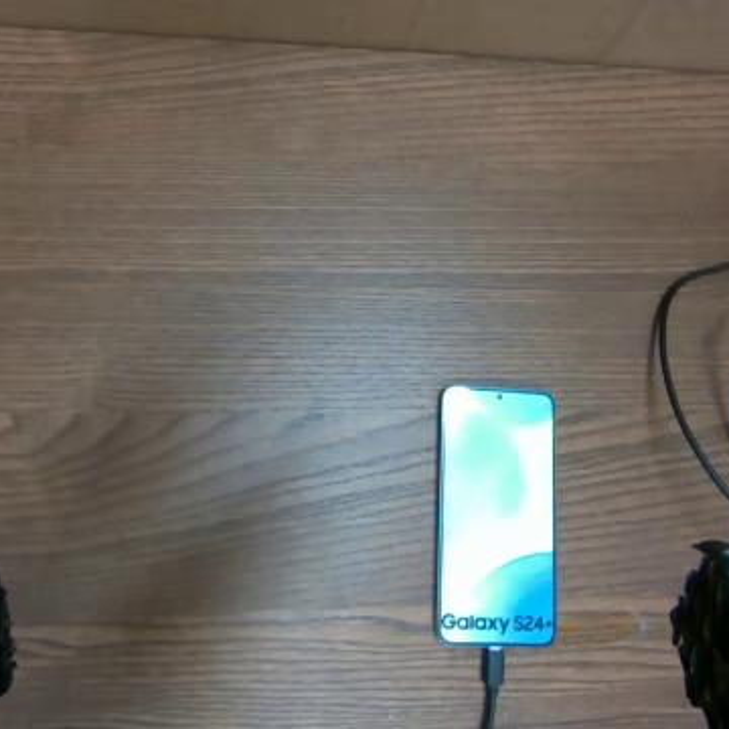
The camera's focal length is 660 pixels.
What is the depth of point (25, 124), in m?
0.421
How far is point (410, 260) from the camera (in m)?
0.440
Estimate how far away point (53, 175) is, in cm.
41.8
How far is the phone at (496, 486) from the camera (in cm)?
40.6
